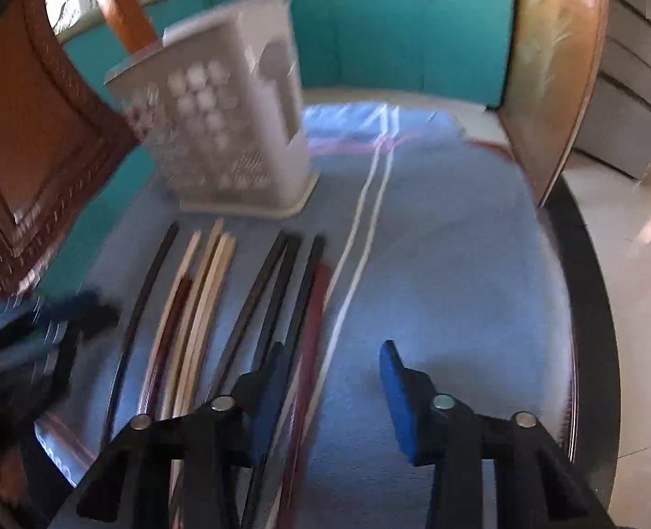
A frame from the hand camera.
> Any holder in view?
yes
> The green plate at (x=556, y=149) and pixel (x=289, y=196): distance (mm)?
can't see any green plate
